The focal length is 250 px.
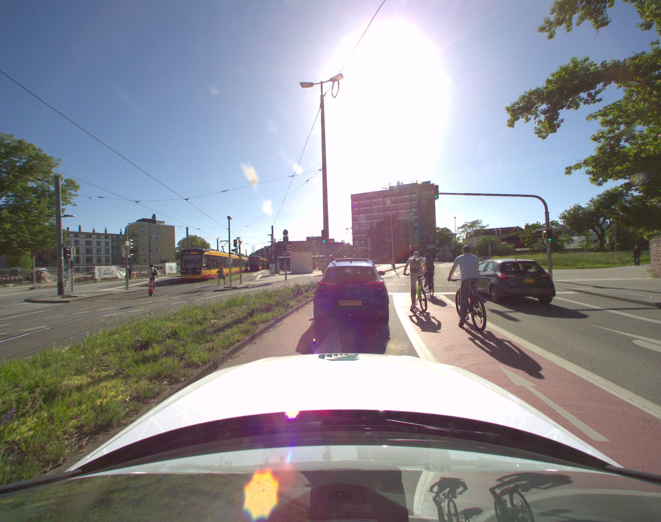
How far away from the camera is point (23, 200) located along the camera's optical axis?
35715mm

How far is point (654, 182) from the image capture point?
10563 mm

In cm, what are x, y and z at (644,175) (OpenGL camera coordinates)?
(1395, 374, -1114)

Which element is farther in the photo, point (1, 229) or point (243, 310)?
point (1, 229)

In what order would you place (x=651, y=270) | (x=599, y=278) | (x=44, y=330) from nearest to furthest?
(x=44, y=330)
(x=599, y=278)
(x=651, y=270)

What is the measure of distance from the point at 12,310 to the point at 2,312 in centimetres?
46

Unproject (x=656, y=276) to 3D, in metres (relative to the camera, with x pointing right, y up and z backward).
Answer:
(17.81, -0.91, -13.70)

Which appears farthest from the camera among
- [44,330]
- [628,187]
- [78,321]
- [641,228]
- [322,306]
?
[641,228]

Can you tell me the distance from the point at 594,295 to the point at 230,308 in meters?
13.5

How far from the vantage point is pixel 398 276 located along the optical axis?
21.3 meters

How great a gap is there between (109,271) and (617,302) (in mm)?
45895

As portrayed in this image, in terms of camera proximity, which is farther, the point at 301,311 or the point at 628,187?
the point at 628,187

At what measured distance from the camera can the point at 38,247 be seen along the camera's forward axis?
34509mm

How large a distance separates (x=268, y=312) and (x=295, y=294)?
2767mm

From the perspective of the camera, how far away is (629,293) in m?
9.17

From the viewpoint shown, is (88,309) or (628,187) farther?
(628,187)

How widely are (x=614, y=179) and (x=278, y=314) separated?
1651 centimetres

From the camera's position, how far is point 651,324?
5452 mm

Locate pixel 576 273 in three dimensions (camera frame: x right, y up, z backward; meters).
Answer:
(17.20, -1.00, -17.60)

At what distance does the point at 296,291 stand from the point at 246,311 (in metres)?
2.95

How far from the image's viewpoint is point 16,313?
9.45 meters

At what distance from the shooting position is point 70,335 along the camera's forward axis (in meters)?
5.87

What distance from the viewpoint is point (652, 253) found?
50.5 ft
